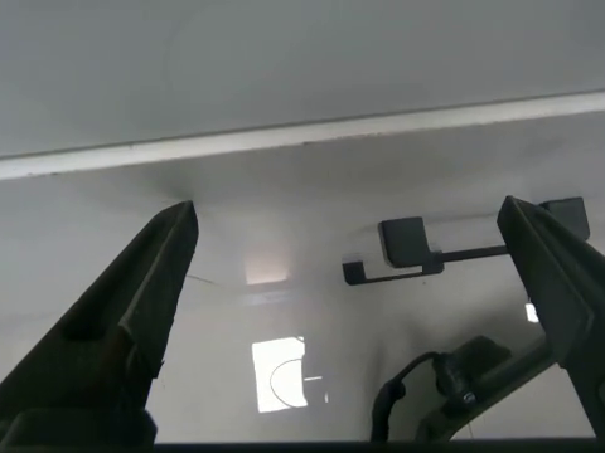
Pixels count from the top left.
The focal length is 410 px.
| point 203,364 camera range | 59.6 centimeters |
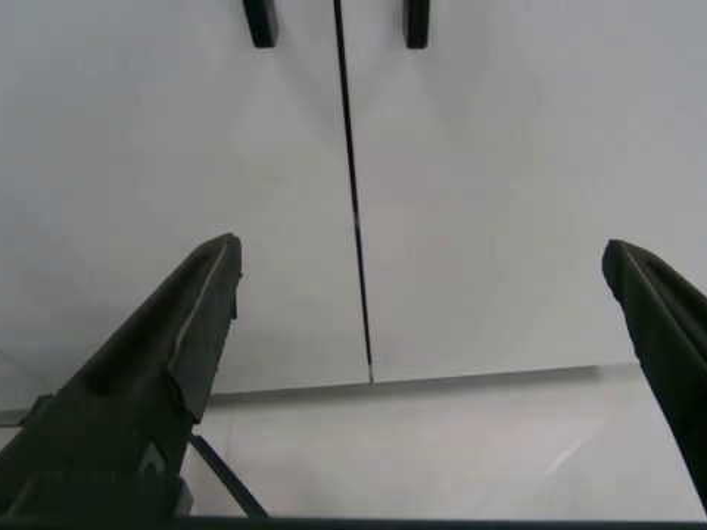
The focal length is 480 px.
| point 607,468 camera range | 54.4 centimeters |
